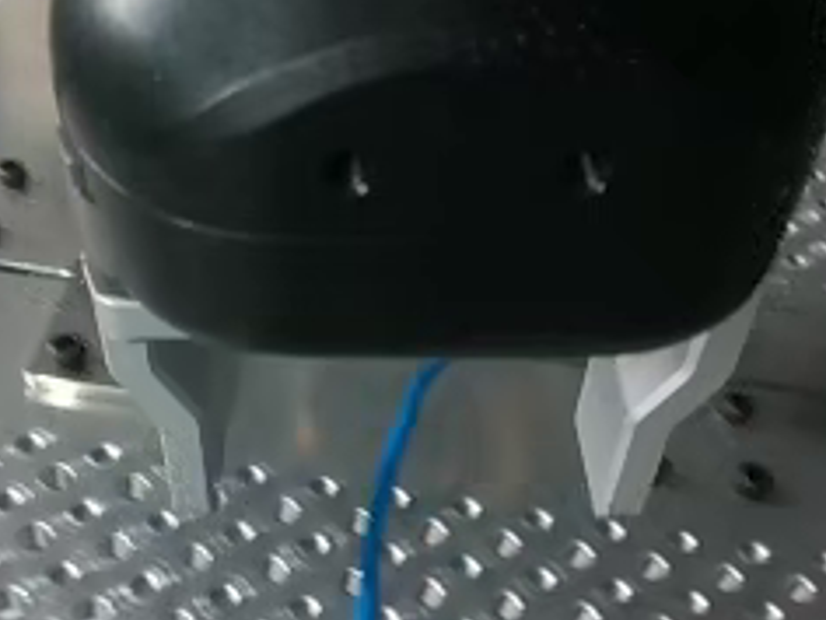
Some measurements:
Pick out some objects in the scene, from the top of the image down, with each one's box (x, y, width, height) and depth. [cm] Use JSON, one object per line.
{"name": "black bolt", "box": [49, 333, 39, 42], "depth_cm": 30.0}
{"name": "black bolt", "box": [714, 392, 42, 35], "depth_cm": 32.7}
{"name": "black bolt", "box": [735, 462, 42, 39], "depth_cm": 30.4}

